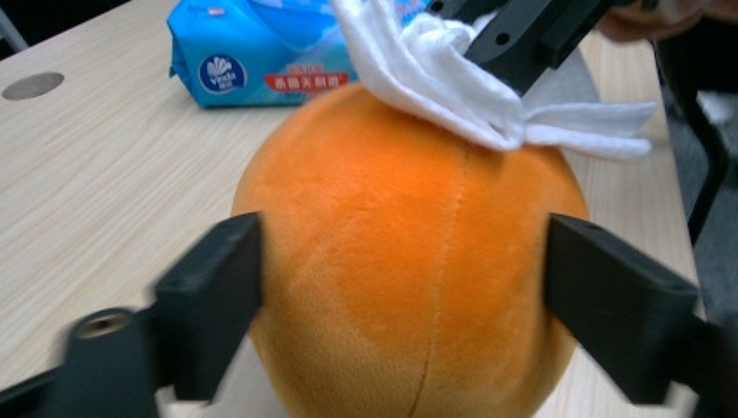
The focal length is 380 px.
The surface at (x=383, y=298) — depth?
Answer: approx. 77 millimetres
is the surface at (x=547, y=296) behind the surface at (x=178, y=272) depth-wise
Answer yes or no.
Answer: yes
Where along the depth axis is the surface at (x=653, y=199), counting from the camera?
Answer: approx. 216 millimetres
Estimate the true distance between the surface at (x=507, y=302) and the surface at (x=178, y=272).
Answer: approx. 65 millimetres
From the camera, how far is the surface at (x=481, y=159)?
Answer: approx. 86 millimetres
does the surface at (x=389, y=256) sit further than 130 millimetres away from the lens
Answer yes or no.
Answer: no
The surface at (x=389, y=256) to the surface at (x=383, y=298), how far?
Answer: approx. 9 millimetres
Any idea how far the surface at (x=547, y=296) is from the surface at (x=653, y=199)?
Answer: approx. 182 millimetres
